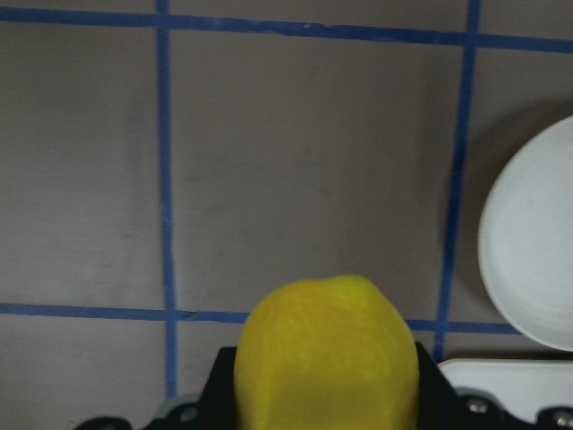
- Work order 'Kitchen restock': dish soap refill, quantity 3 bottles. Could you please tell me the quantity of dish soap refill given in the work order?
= The work order gives a quantity of 3 bottles.
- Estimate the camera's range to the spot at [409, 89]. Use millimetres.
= 328
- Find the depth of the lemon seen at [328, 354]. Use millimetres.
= 126
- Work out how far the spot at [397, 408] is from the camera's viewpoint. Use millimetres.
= 123
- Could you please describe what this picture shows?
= A rounded yellow object sits at the black gripper at the bottom of the view, above a greyish-beige surface with a grid of blue lines, with a round white item and another white item partly visible on the right.
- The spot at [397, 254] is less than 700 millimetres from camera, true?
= yep
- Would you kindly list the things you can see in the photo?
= A rounded yellow object, parts of a black gripper, a round white item, another white item and a surface with blue grid lines.
